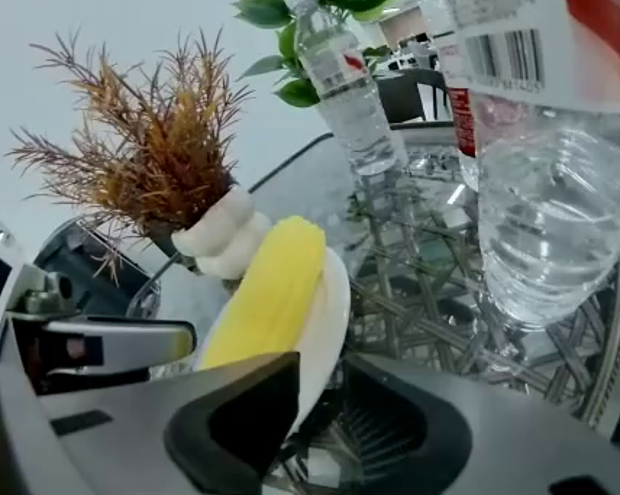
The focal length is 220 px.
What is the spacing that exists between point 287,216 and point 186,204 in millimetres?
156

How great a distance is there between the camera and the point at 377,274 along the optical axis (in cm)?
16.9

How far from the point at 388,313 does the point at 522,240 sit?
0.315ft

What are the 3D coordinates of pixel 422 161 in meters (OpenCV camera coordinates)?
(0.140, -0.109, 0.244)

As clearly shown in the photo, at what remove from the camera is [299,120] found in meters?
1.779

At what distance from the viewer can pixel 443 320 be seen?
0.117 meters

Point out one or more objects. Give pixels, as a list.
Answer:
- bottle (558, 133)
- plate (329, 307)

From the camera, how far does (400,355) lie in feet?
0.387

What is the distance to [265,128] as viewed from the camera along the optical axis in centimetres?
164.4

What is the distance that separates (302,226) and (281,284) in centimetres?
4.4

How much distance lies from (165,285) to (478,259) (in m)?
0.478

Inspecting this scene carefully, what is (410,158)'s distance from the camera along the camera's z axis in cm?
26.1

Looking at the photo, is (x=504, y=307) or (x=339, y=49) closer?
(x=504, y=307)

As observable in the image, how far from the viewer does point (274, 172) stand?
1.693 ft

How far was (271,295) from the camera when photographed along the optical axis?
0.138m

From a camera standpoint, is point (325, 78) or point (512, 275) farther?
point (325, 78)

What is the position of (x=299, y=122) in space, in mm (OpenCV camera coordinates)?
(-105, -1106, 1784)
